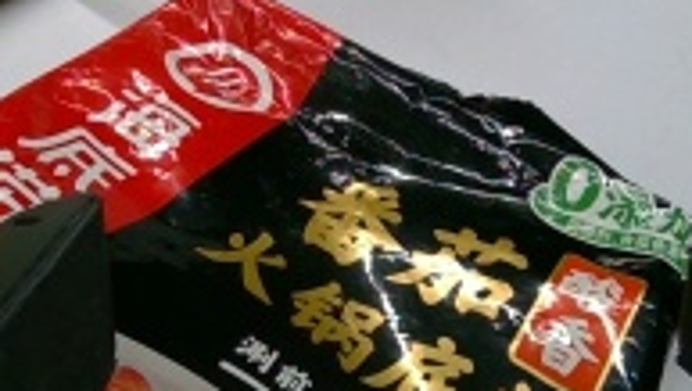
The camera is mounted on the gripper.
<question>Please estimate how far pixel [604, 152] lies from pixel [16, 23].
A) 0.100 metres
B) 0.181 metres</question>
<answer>B</answer>
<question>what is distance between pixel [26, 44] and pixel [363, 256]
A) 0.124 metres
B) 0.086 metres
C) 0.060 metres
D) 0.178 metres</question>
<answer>A</answer>
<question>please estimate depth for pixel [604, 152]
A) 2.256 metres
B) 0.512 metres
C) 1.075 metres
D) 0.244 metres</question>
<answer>D</answer>
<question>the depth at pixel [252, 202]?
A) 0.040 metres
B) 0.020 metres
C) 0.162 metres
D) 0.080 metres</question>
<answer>C</answer>
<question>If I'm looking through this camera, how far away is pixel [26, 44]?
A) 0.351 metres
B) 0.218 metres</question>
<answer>B</answer>
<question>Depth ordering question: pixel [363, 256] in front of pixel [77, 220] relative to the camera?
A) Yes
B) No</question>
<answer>B</answer>
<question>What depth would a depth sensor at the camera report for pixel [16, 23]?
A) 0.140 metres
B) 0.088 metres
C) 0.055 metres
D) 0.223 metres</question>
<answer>D</answer>
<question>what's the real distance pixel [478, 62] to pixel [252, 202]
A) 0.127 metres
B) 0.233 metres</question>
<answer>A</answer>
